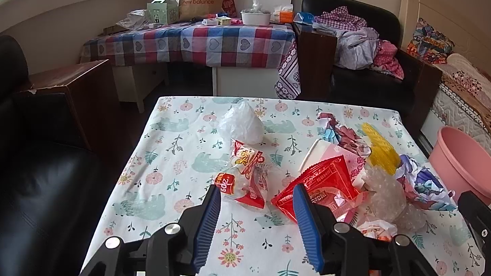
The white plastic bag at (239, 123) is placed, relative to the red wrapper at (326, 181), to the left in this shot.
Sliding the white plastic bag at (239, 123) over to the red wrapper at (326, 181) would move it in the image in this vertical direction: down.
